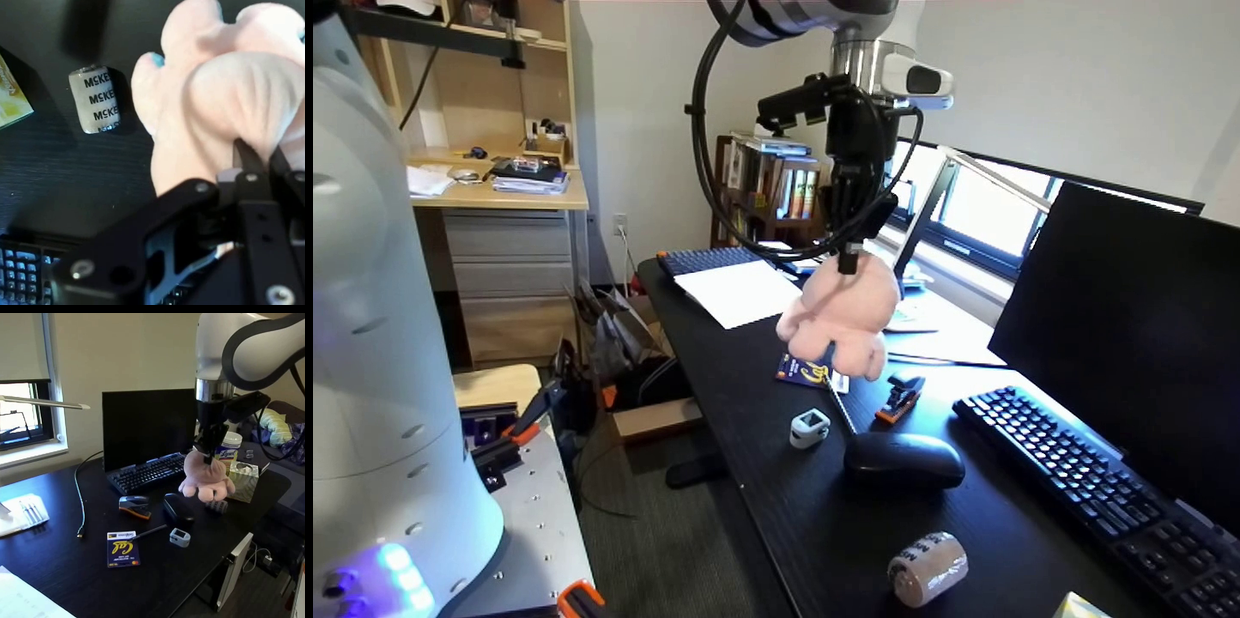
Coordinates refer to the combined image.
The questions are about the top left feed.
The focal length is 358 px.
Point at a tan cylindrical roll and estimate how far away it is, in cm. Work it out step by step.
Position in the image: (94, 99)
Edge pixels: (87, 67), (104, 131)
Size in pixels = sqrt((104 - 87)^2 + (131 - 67)^2) = 66 px
Actual size: about 8.4 cm
Distance from the camera = focal length * actual size / size in pixels = 358 * 8.4 / 66 = 45.6 cm
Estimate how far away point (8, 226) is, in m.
0.597
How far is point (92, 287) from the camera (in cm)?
8.0
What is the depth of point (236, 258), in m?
0.091
